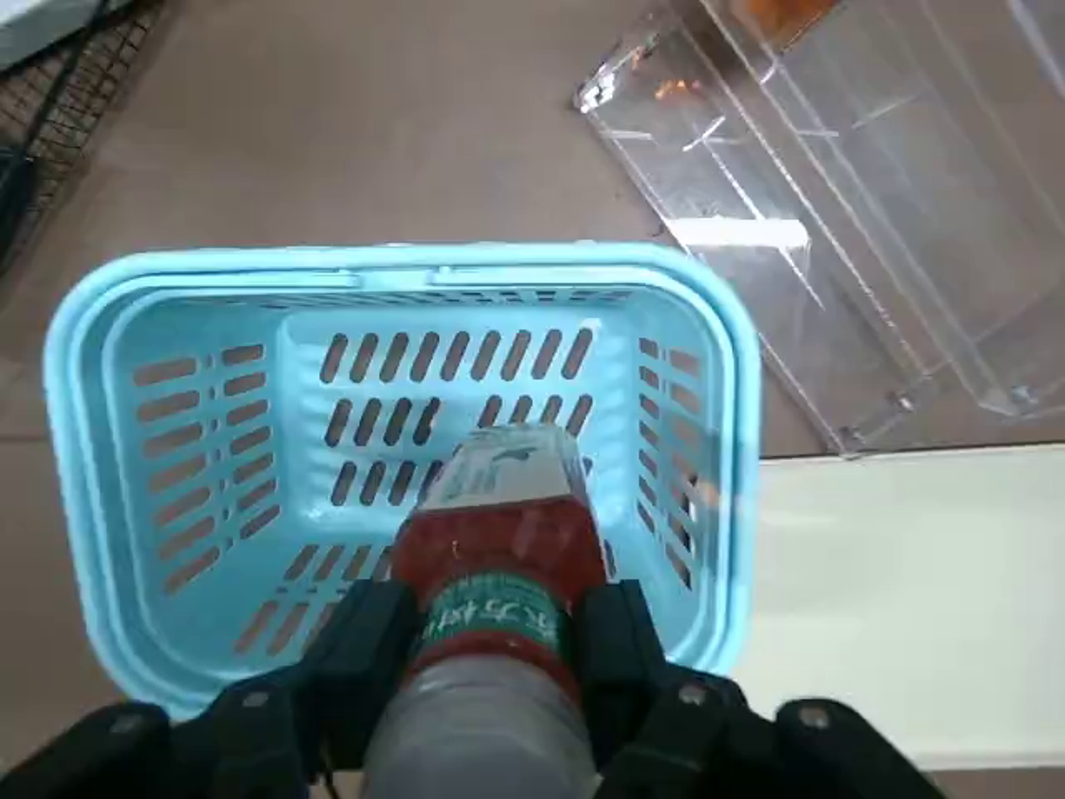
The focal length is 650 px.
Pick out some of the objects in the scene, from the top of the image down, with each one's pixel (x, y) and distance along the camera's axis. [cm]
- black wire basket: [52, 102]; 38.2 cm
- clear plastic container: [882, 188]; 43.8 cm
- blue plastic basket: [242, 440]; 41.9 cm
- white board: [921, 593]; 49.5 cm

